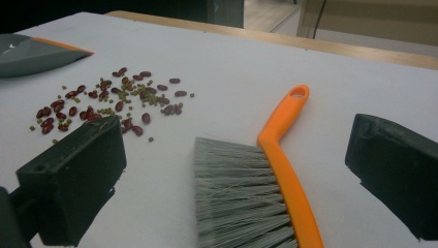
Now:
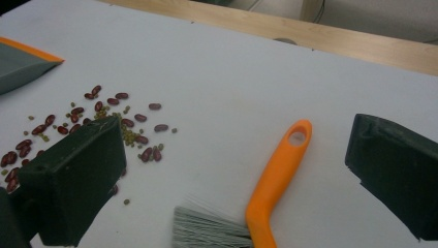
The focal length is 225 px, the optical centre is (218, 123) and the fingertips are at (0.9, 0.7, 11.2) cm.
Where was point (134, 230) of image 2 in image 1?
[158, 158]
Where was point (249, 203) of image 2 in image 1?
[260, 134]
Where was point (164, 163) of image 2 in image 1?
[184, 116]
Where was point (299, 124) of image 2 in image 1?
[298, 86]
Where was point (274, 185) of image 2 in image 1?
[281, 121]
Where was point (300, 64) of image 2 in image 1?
[295, 57]
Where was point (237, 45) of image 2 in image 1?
[242, 46]
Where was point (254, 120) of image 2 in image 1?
[260, 88]
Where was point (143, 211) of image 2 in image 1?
[165, 145]
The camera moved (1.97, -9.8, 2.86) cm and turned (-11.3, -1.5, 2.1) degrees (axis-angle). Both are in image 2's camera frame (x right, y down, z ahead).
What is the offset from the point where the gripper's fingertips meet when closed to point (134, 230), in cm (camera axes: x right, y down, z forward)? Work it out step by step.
In image 1: (158, 158)
Lens distortion: small
With the camera's turn undone = (158, 158) rotated by (11.3, 1.5, -2.1) degrees = (165, 115)
Disparity in y = 115 − 230 = -115 px
Pixels from centre = 115 − 123 = -8 px
Depth = (focal length × move down − pixels from centre × move ahead) / disparity = (225 × (-9.8) − (-8) × 2.86) / (-115) = (-2205 − (-22.88)) / (-115) = -2182.12 / (-115) = 19.0 cm
Right of the camera = (x − centre x) × depth / focal length = (134 − 218) × 19.0 / 225 = -7.1 cm
Down from the camera = (y − centre y) × depth / focal length = (230 − 123) × 19.0 / 225 = 9.0 cm
From the fingertips = (right, down, depth) − fingertips = (-7.1, 9.0, 19.0) − (0.9, 0.7, 11.2) = (-8.0, 8.3, 7.8) cm
Would closing now pinch that exact spot? no
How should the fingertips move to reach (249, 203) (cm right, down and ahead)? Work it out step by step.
In image 1: (260, 134)
Lens distortion: small
With the camera's turn undone = (260, 134) rotated by (11.3, 1.5, -2.1) degrees = (266, 88)
Disparity in y = 88 − 203 = -115 px
Pixels from centre = 88 − 123 = -35 px
Depth = (focal length × move down − pixels from centre × move ahead) / disparity = (225 × (-9.8) − (-35) × 2.86) / (-115) = (-2205 − (-100.1)) / (-115) = -2104.9 / (-115) = 18.3 cm
Right of the camera = (x − centre x) × depth / focal length = (249 − 218) × 18.3 / 225 = 2.5 cm
Down from the camera = (y − centre y) × depth / focal length = (203 − 123) × 18.3 / 225 = 6.5 cm
From the fingertips = (right, down, depth) − fingertips = (2.5, 6.5, 18.3) − (0.9, 0.7, 11.2) = (1.6, 5.8, 7.1) cm
Would closing now pinch that exact spot? no
